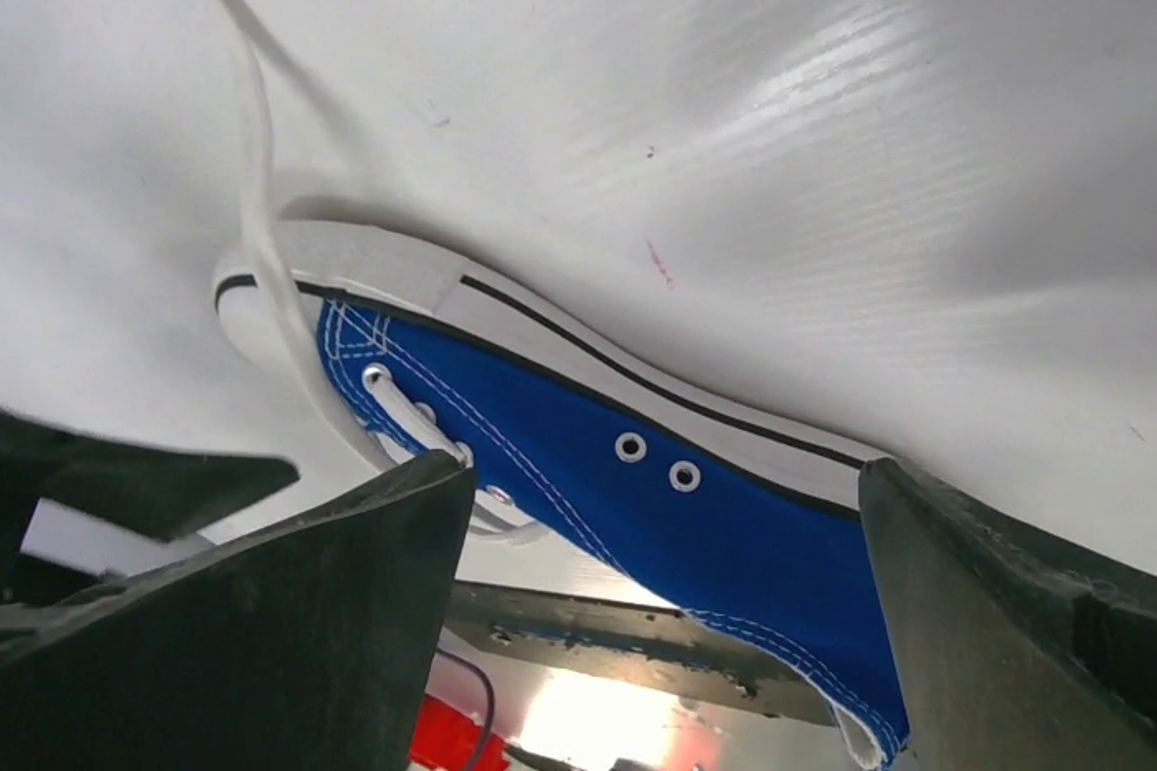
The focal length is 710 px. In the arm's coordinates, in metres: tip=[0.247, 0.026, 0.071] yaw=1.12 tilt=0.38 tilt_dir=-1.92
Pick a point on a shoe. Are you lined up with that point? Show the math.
Shoe: at (697, 489)
Spot straight below the gripper: (754, 265)
Error right in the picture ≈ -0.001 m
Error up in the picture ≈ -0.064 m
Picture right, in the arm's axes = (cos(yaw), sin(yaw)) = (cos(1.12), sin(1.12)) = (0.436, 0.900)
Picture up, in the arm's axes = (-sin(yaw), cos(yaw)) = (-0.900, 0.436)
Move = error right × picture right + error up × picture up = -0.001 × (0.436, 0.900) + (-0.064) × (-0.900, 0.436) = (0.057, -0.029) m
New position = tip + move = (0.247, 0.026) + (0.057, -0.029) = (0.304, -0.003) m
Length of the move = √(0.057² + (-0.029)²) = 0.064 m
Lined up (within 0.02 m)? 0.064 ≥ 0.02, so no
